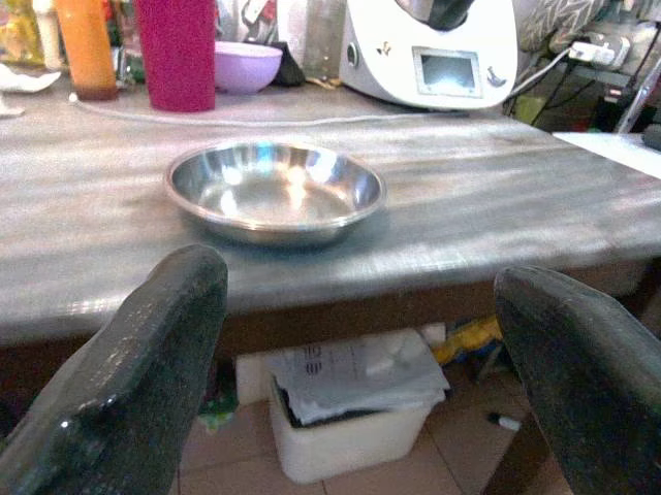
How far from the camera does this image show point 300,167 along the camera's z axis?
35.6 centimetres

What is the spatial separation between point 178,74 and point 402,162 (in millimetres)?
292

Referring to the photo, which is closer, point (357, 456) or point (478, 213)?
point (478, 213)

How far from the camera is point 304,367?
77.8cm

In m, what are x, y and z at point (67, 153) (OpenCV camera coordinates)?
(-0.249, -0.085, 0.389)

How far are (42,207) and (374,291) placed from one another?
0.799 feet

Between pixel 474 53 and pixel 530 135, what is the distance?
0.553 ft

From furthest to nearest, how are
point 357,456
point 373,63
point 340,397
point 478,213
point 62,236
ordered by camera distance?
point 357,456
point 340,397
point 373,63
point 478,213
point 62,236

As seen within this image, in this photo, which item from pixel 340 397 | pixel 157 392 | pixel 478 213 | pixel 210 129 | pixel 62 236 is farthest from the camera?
pixel 340 397

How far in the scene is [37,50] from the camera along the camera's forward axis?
0.61 metres

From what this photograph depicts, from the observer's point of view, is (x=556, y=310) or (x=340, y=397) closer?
(x=556, y=310)

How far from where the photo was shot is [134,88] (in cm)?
59.4

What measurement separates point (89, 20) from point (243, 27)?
0.940 ft

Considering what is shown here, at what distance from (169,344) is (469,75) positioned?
71.1cm

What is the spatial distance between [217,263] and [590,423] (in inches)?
3.02

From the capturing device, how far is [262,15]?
2.362 feet

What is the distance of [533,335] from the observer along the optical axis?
0.09 m

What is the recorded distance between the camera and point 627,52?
763 millimetres

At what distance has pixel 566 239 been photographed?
0.35 meters

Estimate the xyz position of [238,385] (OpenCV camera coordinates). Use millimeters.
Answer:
(-217, 313, 935)

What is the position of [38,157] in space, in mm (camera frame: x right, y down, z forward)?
(-265, -78, 374)

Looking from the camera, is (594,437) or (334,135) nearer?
(594,437)

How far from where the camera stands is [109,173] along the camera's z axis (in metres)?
0.36
